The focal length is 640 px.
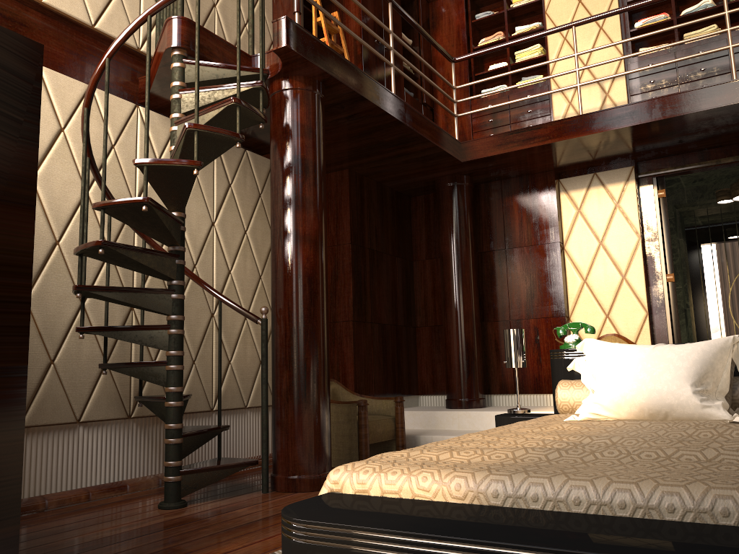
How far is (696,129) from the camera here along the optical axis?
177 inches

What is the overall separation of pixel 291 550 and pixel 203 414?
293cm

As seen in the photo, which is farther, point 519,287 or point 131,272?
point 519,287

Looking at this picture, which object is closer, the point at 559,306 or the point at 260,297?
the point at 260,297

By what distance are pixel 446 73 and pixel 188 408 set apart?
4.02 metres

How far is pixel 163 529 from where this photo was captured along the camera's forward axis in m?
2.48

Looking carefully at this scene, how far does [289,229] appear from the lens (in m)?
3.39

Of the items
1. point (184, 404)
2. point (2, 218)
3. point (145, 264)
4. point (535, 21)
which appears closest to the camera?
point (2, 218)

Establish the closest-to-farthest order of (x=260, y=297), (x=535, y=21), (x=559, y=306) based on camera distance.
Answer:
(x=260, y=297)
(x=559, y=306)
(x=535, y=21)

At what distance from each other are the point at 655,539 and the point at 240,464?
2.54m

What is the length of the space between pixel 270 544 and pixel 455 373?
3129 millimetres

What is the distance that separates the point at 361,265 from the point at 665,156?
2544 millimetres

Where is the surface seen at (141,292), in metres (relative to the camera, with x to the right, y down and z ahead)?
(-1.05, 0.07, 2.95)

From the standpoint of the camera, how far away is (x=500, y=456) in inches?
54.9

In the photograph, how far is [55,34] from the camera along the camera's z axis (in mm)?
3384

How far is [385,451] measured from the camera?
4294 millimetres

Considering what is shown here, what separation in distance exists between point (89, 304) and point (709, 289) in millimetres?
5756

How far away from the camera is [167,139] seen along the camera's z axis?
384 cm

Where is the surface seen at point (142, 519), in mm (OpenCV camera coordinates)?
(-952, 1016, 2685)

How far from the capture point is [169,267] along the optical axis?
9.87ft

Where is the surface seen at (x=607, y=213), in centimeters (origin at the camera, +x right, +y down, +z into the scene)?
(191, -51, 513)

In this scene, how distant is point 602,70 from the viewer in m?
5.28

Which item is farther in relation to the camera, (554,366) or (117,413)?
(117,413)
